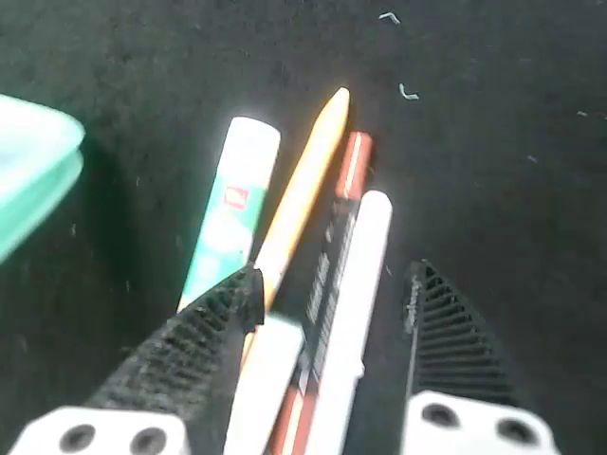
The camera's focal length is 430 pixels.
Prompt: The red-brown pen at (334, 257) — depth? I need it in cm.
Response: 17.3

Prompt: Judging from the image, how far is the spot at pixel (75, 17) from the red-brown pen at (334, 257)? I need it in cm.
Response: 14.9

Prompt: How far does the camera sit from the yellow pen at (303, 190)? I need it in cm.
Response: 17.0

